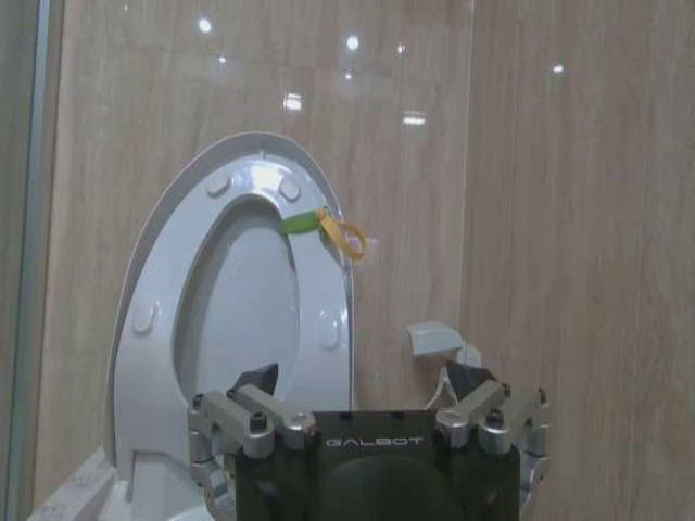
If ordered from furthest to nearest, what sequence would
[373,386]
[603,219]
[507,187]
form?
[373,386] → [507,187] → [603,219]

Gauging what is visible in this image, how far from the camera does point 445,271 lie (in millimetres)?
895

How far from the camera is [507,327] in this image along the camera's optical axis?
70.1 cm

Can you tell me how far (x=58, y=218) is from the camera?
0.877 meters

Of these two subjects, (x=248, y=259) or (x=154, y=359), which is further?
(x=248, y=259)

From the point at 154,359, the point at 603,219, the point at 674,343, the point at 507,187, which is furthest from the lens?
the point at 507,187

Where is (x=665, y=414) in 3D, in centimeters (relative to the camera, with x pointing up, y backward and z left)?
(-11.0, -35.2, -31.9)

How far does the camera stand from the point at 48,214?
0.880 metres

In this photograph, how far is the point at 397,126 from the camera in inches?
36.27

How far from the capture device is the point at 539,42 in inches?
25.53

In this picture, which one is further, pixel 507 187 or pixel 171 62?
pixel 171 62

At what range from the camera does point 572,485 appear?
0.482 meters

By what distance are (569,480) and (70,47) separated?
129.7 cm

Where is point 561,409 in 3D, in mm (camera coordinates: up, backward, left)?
(-156, -516, -313)

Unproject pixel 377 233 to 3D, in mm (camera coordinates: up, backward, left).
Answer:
(68, -899, -69)

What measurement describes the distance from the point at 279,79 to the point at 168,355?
0.617m

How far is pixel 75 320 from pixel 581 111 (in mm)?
1111

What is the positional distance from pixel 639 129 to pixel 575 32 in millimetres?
206

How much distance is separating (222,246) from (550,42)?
641 mm

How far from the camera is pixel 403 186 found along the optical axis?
0.911m

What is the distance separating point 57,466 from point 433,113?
1.130m

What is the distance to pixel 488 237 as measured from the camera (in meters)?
0.822

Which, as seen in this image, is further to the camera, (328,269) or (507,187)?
(507,187)
